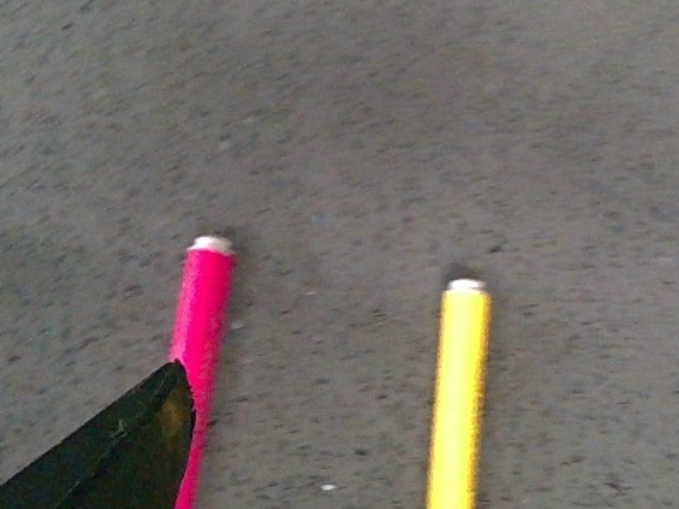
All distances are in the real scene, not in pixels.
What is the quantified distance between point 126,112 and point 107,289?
0.074m

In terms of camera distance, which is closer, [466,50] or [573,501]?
[573,501]

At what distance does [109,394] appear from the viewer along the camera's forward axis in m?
0.262

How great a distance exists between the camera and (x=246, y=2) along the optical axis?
0.299 meters

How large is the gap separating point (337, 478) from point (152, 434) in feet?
0.571

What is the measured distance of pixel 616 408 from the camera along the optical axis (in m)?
0.254

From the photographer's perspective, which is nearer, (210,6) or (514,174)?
(514,174)

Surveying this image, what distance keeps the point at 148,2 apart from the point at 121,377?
0.521 feet

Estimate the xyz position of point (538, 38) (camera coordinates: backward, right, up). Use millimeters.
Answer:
(-292, 88, 95)

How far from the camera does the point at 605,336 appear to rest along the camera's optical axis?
0.261 metres

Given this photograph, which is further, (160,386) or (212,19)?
(212,19)

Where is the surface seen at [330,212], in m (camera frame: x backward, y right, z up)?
(-0.276, -0.003, 0.017)

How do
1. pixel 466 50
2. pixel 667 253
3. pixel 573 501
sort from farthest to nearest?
pixel 466 50, pixel 667 253, pixel 573 501

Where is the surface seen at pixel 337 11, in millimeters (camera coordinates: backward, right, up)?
(-298, -1, 107)

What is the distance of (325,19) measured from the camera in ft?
0.973

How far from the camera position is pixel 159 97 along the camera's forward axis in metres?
0.290

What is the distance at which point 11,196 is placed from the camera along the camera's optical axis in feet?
0.920

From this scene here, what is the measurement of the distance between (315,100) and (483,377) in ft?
0.434

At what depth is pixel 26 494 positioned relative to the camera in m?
0.076

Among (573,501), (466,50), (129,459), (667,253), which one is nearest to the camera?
(129,459)

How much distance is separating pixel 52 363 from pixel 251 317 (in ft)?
0.244

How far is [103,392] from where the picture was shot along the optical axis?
262mm

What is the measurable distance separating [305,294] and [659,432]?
14.6 cm
